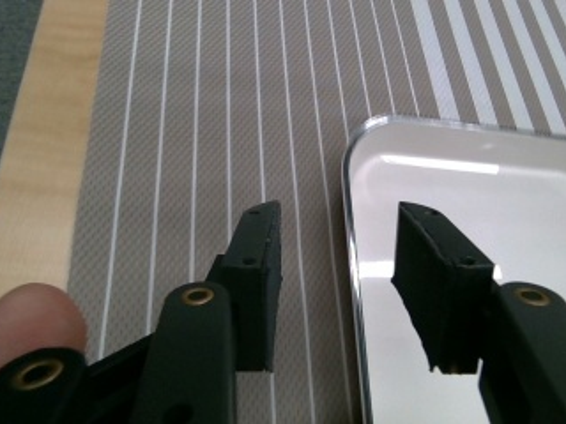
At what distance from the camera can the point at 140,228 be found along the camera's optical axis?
0.133m

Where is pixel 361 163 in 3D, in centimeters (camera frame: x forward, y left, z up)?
(16.1, -3.4, 2.1)

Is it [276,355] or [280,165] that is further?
[280,165]

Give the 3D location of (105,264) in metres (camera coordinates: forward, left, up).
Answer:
(0.127, 0.057, -0.017)

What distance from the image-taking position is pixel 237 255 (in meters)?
0.079

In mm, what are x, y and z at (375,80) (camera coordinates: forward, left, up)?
(181, -45, 63)

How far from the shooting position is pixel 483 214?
16.5 centimetres

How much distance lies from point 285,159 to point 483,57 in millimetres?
137

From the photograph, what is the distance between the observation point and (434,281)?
78mm

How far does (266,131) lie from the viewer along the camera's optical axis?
6.22 inches

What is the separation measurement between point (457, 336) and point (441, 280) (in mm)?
12

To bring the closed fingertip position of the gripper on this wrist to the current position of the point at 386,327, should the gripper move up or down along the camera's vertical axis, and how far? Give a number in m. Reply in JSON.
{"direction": "down", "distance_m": 0.034}

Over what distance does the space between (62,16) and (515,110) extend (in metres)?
0.216

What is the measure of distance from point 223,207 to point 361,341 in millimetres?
68

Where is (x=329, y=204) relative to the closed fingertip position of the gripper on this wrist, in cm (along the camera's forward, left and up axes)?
(3.9, -0.2, 1.1)

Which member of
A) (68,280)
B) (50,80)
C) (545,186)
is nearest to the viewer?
(68,280)

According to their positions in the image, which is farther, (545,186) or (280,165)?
(545,186)

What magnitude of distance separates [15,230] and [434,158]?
0.163m

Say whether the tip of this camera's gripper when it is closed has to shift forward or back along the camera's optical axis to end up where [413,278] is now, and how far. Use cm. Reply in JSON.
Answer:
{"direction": "back", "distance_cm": 2.1}

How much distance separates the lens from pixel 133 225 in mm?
134

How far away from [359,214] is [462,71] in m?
0.108

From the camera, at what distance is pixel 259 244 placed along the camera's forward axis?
82 millimetres

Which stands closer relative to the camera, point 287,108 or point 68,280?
point 68,280

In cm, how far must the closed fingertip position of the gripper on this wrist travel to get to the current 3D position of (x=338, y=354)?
4.5

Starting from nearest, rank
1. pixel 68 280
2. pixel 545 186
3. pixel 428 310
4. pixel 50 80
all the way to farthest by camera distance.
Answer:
pixel 428 310 < pixel 68 280 < pixel 50 80 < pixel 545 186

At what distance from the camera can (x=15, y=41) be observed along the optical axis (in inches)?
34.77

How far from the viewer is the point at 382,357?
0.436ft
